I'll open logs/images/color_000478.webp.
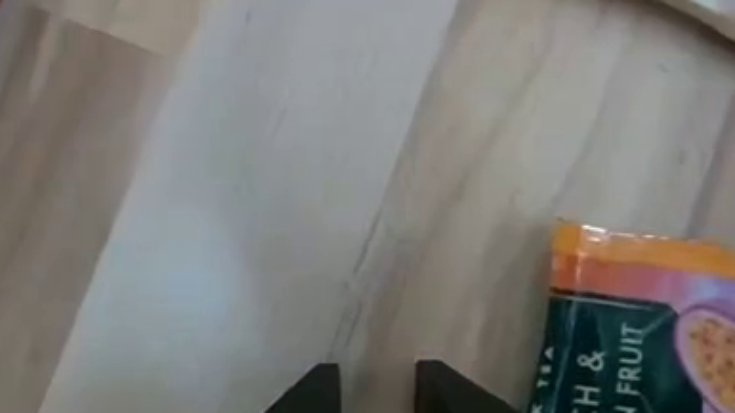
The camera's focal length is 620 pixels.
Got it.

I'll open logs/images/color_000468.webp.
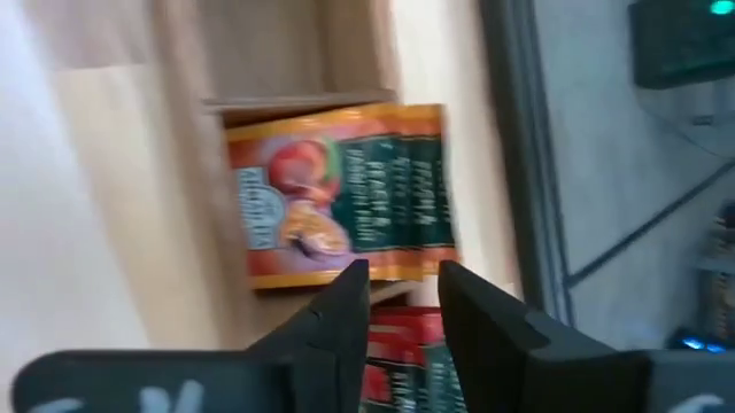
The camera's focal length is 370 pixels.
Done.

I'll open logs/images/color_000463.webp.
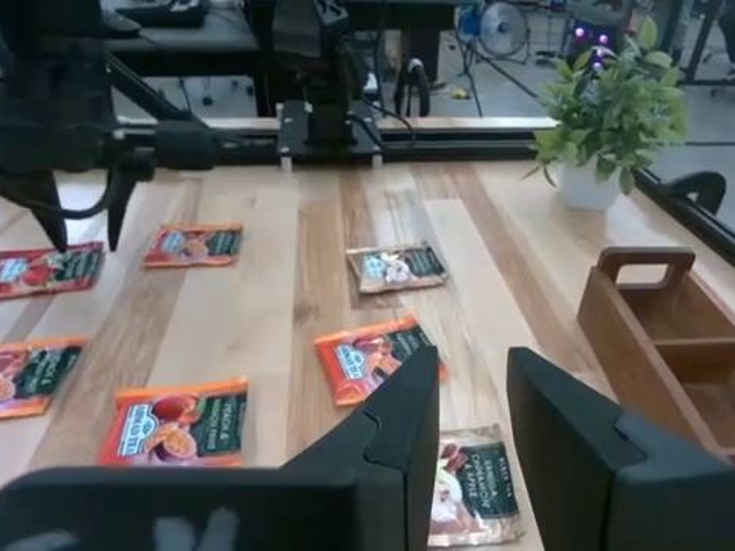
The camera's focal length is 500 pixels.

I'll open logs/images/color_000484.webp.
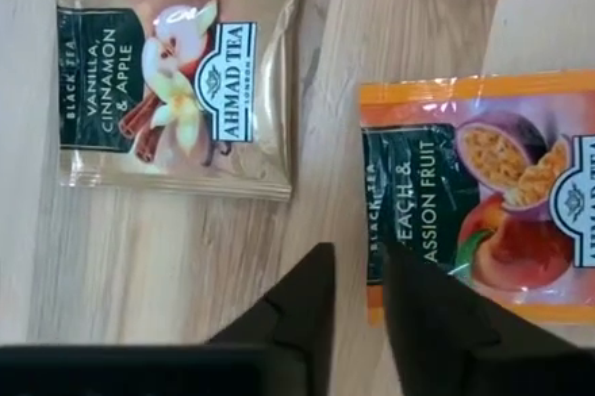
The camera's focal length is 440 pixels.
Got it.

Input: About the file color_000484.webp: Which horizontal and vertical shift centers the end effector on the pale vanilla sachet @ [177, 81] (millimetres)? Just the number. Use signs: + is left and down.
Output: [51, -41]
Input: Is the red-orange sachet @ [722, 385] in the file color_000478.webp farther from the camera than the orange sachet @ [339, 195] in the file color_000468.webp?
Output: No.
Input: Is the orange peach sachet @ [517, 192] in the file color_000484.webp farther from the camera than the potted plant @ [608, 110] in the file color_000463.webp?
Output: No.
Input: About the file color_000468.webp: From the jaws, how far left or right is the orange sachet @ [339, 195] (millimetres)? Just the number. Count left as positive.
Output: 21
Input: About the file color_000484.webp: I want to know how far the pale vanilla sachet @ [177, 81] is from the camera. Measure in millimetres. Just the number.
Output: 125
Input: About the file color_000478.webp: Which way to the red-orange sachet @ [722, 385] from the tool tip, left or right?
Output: right
